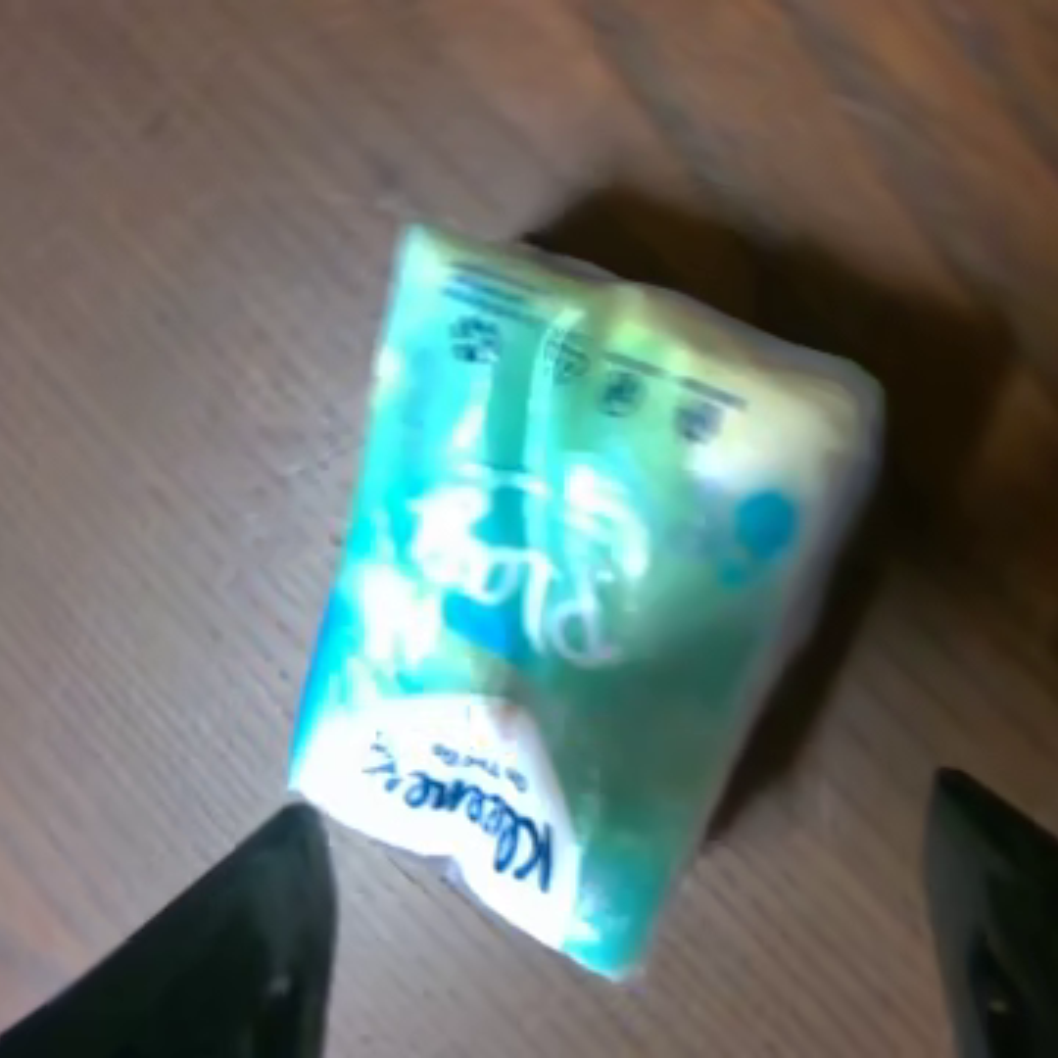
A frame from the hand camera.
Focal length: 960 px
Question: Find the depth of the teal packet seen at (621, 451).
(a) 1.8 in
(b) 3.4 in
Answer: b

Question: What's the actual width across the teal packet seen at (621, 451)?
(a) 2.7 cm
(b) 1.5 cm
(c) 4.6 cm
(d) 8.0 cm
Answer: c

